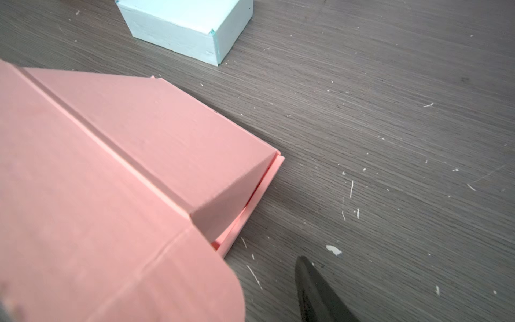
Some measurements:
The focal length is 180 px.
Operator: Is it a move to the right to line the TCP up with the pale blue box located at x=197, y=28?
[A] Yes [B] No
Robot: B
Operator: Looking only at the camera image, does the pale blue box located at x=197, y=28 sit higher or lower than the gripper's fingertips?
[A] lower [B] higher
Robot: B
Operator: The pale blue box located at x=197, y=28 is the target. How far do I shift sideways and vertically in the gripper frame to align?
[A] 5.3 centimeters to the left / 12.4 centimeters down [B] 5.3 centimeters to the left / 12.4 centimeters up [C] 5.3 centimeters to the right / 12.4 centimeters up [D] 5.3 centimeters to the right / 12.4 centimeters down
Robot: B
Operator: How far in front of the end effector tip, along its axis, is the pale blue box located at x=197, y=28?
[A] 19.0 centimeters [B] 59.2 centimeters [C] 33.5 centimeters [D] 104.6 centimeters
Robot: A
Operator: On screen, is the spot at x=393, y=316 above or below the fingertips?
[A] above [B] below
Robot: B
